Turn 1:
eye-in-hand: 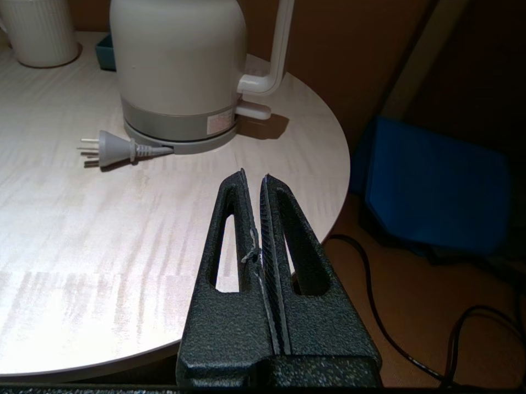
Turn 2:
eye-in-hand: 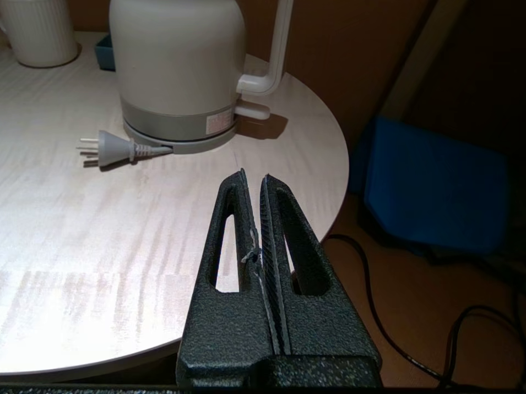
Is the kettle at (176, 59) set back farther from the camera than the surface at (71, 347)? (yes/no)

Yes.

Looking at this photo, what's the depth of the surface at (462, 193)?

28.0 inches.

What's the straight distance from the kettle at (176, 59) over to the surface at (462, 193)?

24.4 inches.

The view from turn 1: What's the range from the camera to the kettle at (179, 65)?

12.4 inches.

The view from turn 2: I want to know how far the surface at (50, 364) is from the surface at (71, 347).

0.6 inches.

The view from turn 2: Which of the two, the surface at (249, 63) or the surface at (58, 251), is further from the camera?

The surface at (249, 63).

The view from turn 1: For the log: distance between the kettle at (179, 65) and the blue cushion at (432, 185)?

22.3 inches.

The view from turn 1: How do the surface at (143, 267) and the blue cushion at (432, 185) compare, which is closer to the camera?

The surface at (143, 267).

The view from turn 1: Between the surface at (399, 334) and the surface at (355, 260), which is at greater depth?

The surface at (355, 260).

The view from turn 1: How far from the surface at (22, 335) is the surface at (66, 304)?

1.3 inches.

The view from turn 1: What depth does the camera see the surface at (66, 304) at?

9.7 inches.

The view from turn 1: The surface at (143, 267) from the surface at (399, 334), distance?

18.2 inches.

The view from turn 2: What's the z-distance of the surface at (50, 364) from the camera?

8.5 inches.

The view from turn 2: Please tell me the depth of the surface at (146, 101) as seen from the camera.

13.6 inches.

